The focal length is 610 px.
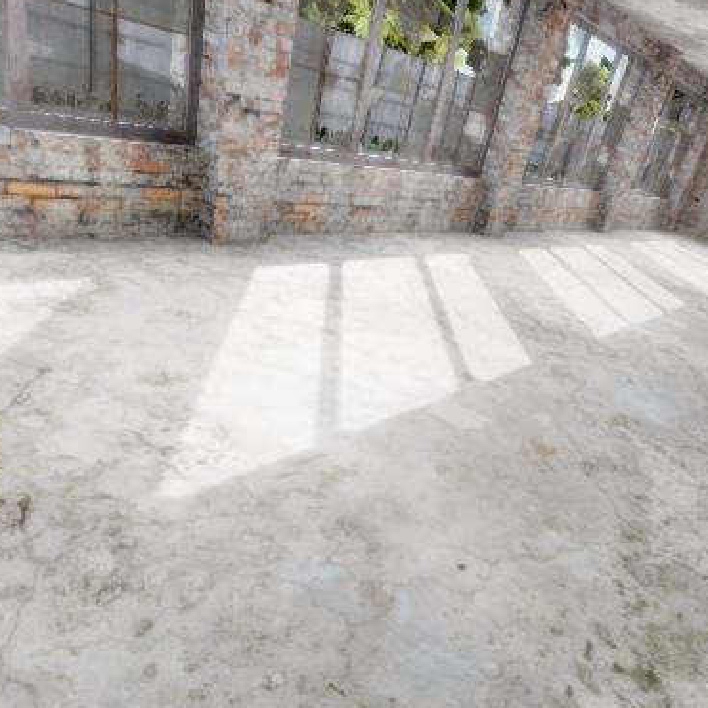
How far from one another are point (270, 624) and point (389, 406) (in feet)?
5.65

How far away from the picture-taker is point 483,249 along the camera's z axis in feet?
26.1

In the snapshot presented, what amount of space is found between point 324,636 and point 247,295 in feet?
10.1

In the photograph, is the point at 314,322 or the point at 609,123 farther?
the point at 609,123

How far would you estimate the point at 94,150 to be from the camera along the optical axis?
15.7ft

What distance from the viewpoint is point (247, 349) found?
3.77 metres

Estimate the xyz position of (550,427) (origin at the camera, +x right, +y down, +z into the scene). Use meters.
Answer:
(1.21, 0.46, 3.63)

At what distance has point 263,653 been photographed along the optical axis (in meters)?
1.80

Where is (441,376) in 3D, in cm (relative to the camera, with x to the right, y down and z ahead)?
(59, 16, 400)

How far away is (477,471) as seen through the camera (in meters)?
3.00

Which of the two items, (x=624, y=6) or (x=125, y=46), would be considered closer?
(x=624, y=6)

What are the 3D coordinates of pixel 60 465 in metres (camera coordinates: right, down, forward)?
(-1.12, 0.45, 2.45)

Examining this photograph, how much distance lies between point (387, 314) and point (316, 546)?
2822 mm

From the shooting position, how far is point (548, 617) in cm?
214

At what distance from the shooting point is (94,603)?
187 centimetres

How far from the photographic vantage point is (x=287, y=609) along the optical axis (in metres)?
1.97

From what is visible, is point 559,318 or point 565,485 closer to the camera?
point 565,485

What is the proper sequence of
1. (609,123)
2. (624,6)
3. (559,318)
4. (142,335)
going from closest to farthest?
(142,335) < (559,318) < (624,6) < (609,123)

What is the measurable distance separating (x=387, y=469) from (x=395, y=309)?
2373 mm

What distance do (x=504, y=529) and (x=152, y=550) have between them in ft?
4.75

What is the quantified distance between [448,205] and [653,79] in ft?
18.9

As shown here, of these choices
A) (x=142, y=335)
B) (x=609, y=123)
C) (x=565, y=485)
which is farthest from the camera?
(x=609, y=123)

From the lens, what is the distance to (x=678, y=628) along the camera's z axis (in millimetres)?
2200
